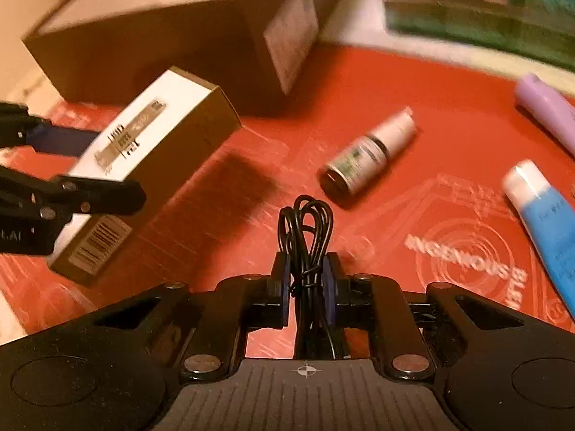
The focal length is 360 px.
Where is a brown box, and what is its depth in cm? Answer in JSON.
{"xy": [193, 28], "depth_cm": 24.0}
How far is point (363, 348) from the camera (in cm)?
16.2
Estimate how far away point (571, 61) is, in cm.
25.6
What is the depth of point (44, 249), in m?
0.115
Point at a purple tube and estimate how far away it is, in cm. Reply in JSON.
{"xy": [559, 118], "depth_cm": 21.9}
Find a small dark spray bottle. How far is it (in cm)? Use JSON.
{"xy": [367, 156], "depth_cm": 23.0}
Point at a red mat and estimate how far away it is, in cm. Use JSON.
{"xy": [434, 152], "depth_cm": 24.8}
